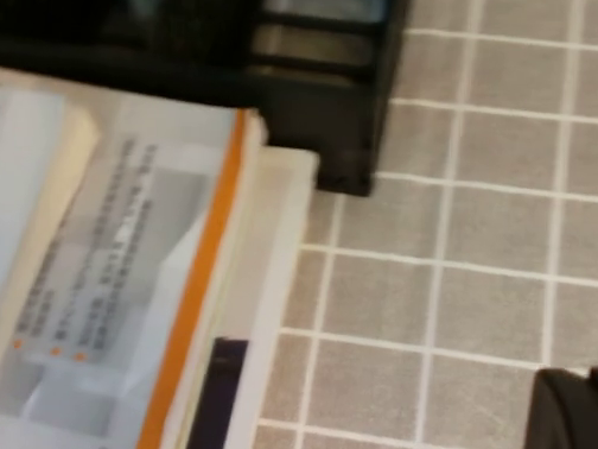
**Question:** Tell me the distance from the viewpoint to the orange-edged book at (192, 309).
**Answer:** 9.6 inches

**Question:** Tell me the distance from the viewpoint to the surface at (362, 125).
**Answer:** 10.6 inches

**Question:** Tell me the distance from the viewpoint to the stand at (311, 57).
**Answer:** 14.2 inches

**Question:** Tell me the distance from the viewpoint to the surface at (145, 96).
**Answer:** 10.6 inches

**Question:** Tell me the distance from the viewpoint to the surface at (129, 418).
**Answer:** 9.1 inches

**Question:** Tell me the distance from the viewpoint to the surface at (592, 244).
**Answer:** 12.7 inches

